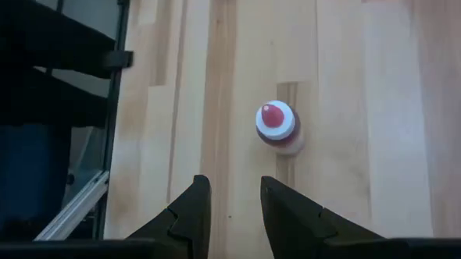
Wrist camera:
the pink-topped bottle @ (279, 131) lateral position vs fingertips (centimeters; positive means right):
+3.6
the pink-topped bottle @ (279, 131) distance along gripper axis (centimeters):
7.2
